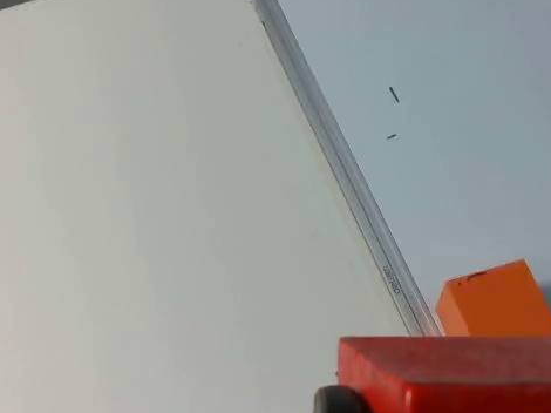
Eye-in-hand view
[request] Work out which of the red cube at x=489, y=411 and the surface at x=412, y=116 is closer to the camera.
[reply] red cube at x=489, y=411
[request] Work out which of the surface at x=128, y=408 and the surface at x=186, y=29 is closer to the camera.
[reply] surface at x=128, y=408
[request] Please tell me the depth of the surface at x=202, y=108 as seen from the camera. Answer in inches. Leave out the unit.
[reply] 23.2
